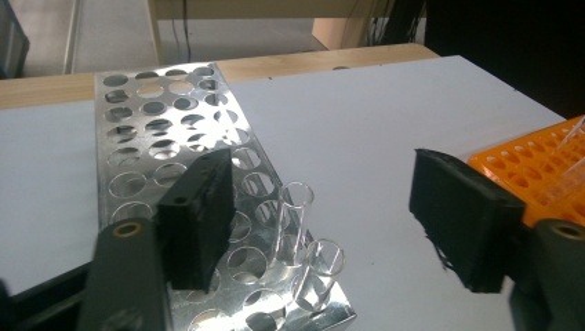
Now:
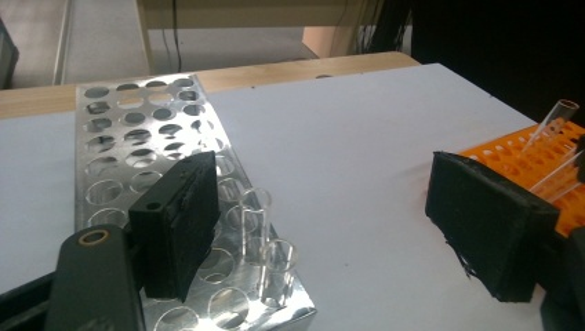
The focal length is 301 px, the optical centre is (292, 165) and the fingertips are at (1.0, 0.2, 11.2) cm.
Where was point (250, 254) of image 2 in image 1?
[281, 252]
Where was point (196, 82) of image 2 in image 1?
[216, 71]
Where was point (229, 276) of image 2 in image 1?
[263, 277]
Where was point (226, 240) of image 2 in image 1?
[258, 238]
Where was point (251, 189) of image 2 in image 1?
[281, 184]
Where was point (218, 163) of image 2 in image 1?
[242, 157]
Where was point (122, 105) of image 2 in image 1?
[141, 94]
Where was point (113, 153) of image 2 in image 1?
[135, 144]
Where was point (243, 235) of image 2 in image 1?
[279, 233]
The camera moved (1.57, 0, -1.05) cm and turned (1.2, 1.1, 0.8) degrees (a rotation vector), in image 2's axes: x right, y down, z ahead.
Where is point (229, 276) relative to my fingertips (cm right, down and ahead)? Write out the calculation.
Same point in image 1: (263, 277)
Lens distortion: small
With the camera's turn undone = (263, 277) rotated by (-1.2, -1.1, -0.8) degrees = (259, 285)
Disparity in x = 259 - 229 = 30 px
Pixels from centre = 259 - 292 = -33 px
Depth = (focal length · move right - pixels from centre · move ahead) / disparity = (301 · 1.57 - (-33) · (-1.05)) / 30 = (472.57 - 34.65) / 30 = 437.92 / 30 = 14.6 cm
Right of the camera = (x - centre x) · depth / focal length = (229 - 292) · 14.6 / 301 = -3.1 cm
Down from the camera = (y - centre y) · depth / focal length = (276 - 165) · 14.6 / 301 = 5.4 cm
From the fingertips = (right, down, depth) - fingertips = (-3.1, 5.4, 14.6) - (1.0, 0.2, 11.2) = (-4.1, 5.2, 3.4) cm
Is that point where the fingertips would close? no
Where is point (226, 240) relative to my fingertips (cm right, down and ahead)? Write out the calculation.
Same point in image 1: (258, 238)
Lens distortion: small
With the camera's turn undone = (258, 238) rotated by (-1.2, -1.1, -0.8) degrees = (253, 245)
Disparity in x = 253 - 226 = 27 px
Pixels from centre = 253 - 292 = -39 px
Depth = (focal length · move right - pixels from centre · move ahead) / disparity = (301 · 1.57 - (-39) · (-1.05)) / 27 = (472.57 - 40.95) / 27 = 431.62 / 27 = 16.0 cm
Right of the camera = (x - centre x) · depth / focal length = (226 - 292) · 16.0 / 301 = -3.5 cm
Down from the camera = (y - centre y) · depth / focal length = (240 - 165) · 16.0 / 301 = 4.0 cm
From the fingertips = (right, down, depth) - fingertips = (-3.5, 4.0, 16.0) - (1.0, 0.2, 11.2) = (-4.5, 3.8, 4.8) cm
Is that point where the fingertips would close? no
